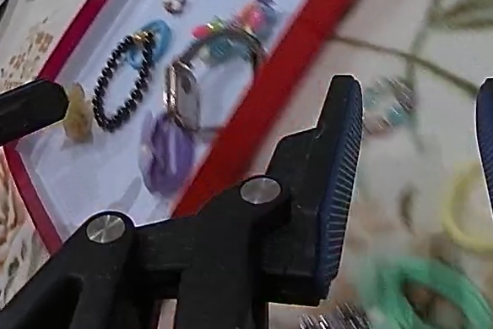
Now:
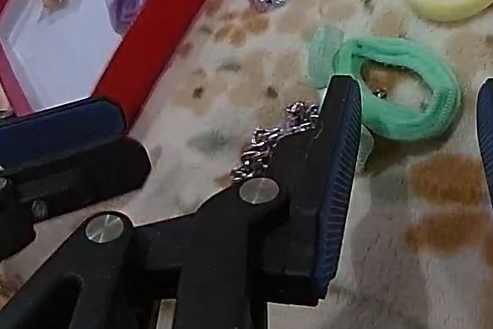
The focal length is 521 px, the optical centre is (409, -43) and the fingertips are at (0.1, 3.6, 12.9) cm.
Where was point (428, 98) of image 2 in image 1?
[465, 324]
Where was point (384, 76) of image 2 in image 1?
[424, 295]
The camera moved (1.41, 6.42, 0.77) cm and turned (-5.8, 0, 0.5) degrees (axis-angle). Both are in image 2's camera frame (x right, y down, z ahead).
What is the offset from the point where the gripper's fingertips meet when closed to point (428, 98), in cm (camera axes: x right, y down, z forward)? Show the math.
In image 1: (465, 324)
Lens distortion: too large to triangulate
Estimated depth ~ 14.3 cm
Right of the camera = (x - centre x) * depth / focal length = (428 - 409) * 14.3 / 521 = 0.5 cm
Down from the camera = (y - centre y) * depth / focal length = (98 - (-43)) * 14.3 / 521 = 3.9 cm
From the fingertips = (right, down, depth) - fingertips = (0.5, 3.9, 14.3) - (0.1, 3.6, 12.9) = (0.4, 0.3, 1.4) cm
Is that point where the fingertips would close? maybe
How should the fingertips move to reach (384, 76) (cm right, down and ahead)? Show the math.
In image 1: (424, 295)
Lens distortion: too large to triangulate
Estimated depth ~ 15.5 cm
Right of the camera = (x - centre x) * depth / focal length = (384 - 409) * 15.5 / 521 = -0.7 cm
Down from the camera = (y - centre y) * depth / focal length = (76 - (-43)) * 15.5 / 521 = 3.5 cm
From the fingertips = (right, down, depth) - fingertips = (-0.7, 3.5, 15.5) - (0.1, 3.6, 12.9) = (-0.8, -0.1, 2.6) cm
Is that point where the fingertips would close? no
